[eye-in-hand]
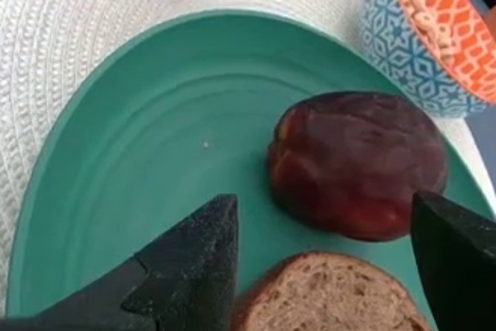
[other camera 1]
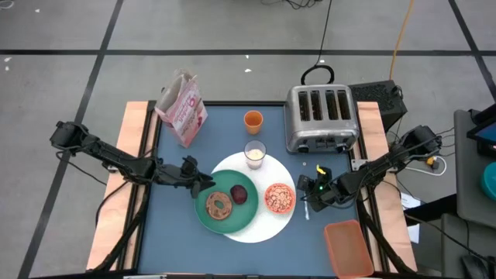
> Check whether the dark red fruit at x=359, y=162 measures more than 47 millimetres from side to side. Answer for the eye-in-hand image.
yes
